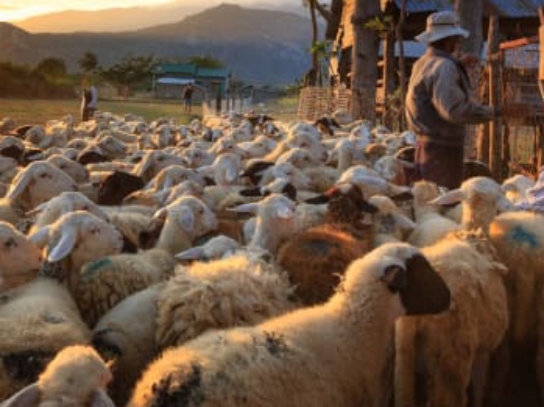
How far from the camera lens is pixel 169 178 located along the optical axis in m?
7.00

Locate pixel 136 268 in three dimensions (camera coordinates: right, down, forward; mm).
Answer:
(-935, 447, 3949)

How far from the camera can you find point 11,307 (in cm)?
300

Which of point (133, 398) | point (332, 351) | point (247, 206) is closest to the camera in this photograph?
point (133, 398)

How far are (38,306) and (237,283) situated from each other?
3.72 feet

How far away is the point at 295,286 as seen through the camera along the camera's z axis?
401 cm

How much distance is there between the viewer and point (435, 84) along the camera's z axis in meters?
5.89

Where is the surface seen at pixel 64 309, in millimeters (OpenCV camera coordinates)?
(-1172, 599, 3207)

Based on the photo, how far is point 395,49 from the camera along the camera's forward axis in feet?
76.8

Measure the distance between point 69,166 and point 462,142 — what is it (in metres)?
4.84

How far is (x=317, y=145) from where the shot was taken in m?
9.46

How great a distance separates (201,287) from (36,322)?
3.04ft

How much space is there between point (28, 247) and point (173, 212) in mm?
1507

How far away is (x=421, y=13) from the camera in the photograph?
71.9ft

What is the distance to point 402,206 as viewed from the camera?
6142 millimetres

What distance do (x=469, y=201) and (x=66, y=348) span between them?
3380 millimetres

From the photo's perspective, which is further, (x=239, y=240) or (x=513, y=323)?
(x=239, y=240)

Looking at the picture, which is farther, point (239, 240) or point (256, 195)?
point (256, 195)

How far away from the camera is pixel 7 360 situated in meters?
2.52

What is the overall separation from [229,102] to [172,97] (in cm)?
3737

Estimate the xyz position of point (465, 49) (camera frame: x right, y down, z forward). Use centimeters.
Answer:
(300, -247, 962)

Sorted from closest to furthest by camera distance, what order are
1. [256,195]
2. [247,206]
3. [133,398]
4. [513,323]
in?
[133,398]
[513,323]
[247,206]
[256,195]
